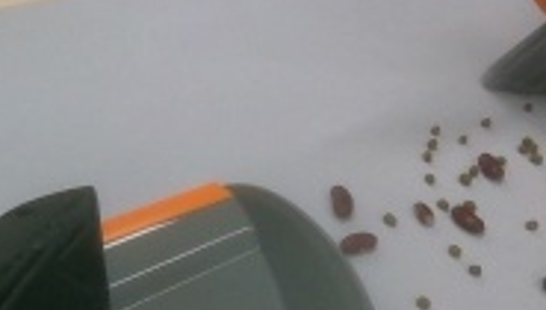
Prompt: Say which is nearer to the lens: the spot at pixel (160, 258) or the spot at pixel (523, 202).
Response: the spot at pixel (160, 258)

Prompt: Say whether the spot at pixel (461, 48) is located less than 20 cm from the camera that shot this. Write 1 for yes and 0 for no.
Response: 0

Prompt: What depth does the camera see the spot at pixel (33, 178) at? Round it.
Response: around 26 cm

